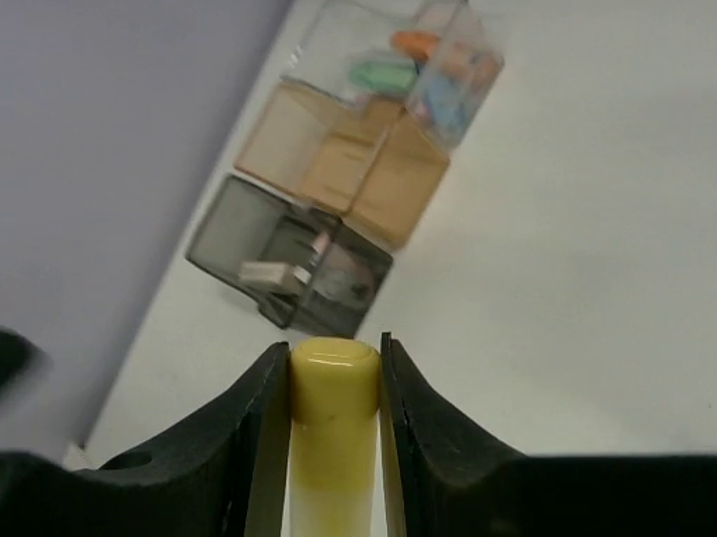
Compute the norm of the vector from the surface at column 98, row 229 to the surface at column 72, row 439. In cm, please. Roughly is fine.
24 centimetres
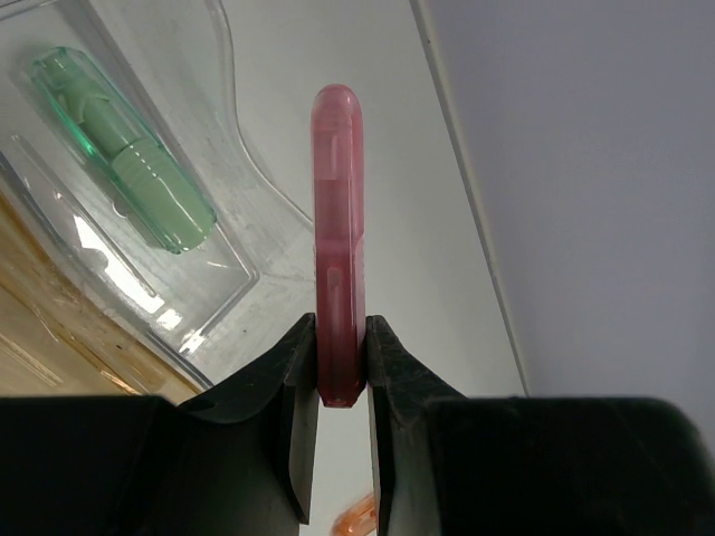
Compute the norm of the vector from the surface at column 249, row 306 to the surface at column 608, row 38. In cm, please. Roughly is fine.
32 centimetres
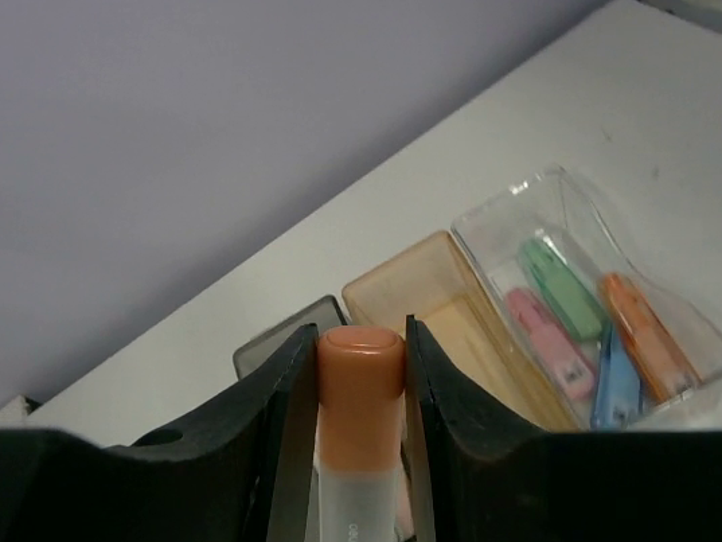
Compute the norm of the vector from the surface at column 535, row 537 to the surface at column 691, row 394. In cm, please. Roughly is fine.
30 centimetres
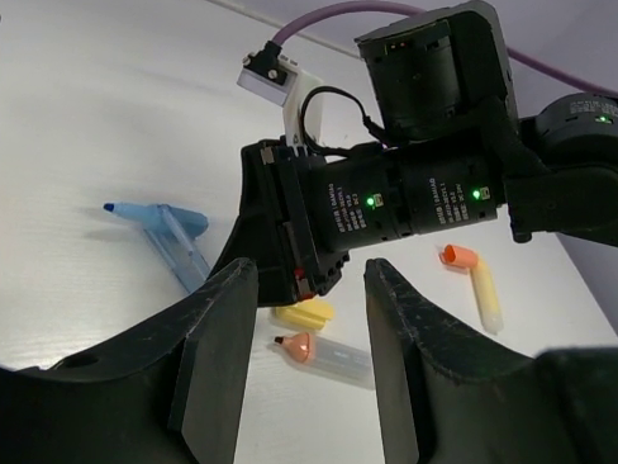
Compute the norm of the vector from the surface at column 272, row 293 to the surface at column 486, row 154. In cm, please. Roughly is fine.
15 centimetres
